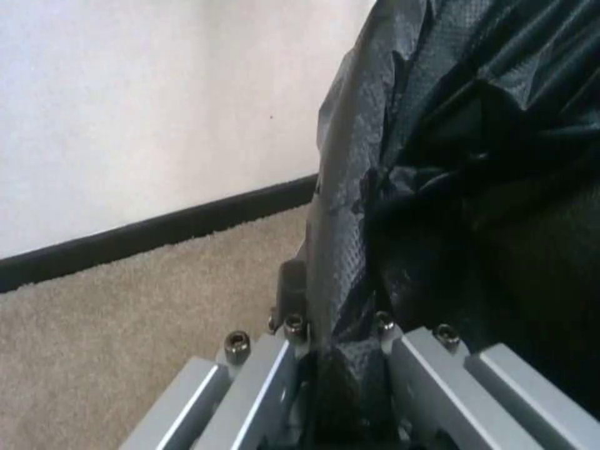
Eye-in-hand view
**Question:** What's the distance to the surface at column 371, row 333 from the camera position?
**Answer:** That's 99 mm.

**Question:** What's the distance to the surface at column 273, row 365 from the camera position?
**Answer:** That's 85 mm.

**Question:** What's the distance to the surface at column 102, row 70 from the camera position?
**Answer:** That's 377 mm.

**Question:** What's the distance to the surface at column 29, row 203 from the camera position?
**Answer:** That's 438 mm.

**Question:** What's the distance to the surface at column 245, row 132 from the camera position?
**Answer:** That's 502 mm.

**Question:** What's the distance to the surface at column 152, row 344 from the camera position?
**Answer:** That's 475 mm.

